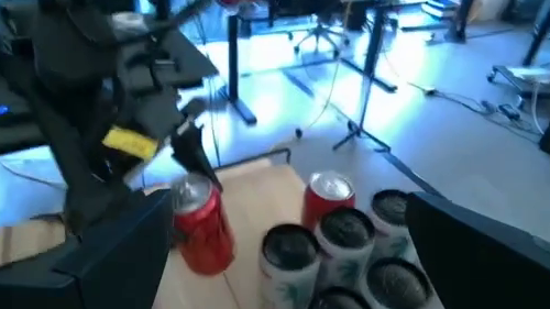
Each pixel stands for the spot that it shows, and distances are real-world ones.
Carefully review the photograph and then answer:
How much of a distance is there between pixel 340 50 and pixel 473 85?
1.309 meters

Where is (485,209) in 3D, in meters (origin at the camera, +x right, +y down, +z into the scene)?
(1.198, 0.312, 2.058)

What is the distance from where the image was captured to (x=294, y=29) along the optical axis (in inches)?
154.06

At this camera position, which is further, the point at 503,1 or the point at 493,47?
the point at 503,1

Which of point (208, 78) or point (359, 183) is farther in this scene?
point (359, 183)

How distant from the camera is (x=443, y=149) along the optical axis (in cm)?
252.0

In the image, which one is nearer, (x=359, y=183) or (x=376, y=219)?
(x=376, y=219)

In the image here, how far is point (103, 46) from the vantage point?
0.909 ft

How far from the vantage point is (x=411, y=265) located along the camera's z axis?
32.0cm

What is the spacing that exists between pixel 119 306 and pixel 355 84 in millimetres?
3339

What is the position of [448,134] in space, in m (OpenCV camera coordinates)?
(1.285, -0.149, 2.669)

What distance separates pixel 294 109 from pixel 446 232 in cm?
276.6

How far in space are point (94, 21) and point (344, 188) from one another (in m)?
0.323

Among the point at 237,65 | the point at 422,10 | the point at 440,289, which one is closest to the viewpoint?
the point at 440,289

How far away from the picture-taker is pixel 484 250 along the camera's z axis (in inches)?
3.05

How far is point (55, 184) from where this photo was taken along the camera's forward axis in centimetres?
195.9

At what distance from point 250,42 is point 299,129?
5.380 feet

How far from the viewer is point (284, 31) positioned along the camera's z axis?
388.8cm

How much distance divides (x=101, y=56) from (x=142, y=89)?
65.5 cm

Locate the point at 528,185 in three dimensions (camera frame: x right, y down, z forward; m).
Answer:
(1.579, 0.190, 2.251)

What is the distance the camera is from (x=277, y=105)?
286.1cm

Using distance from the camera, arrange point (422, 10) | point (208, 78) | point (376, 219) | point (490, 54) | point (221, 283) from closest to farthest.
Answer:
point (376, 219), point (221, 283), point (208, 78), point (490, 54), point (422, 10)

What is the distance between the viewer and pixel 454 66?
3.699m
